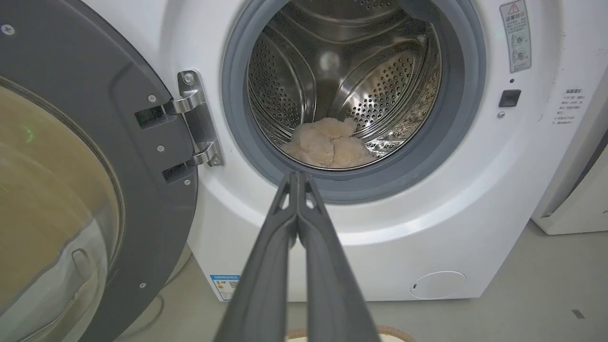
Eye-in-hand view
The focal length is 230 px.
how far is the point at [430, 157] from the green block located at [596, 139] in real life Not visible.
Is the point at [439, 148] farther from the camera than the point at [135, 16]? Yes.
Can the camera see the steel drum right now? Yes.
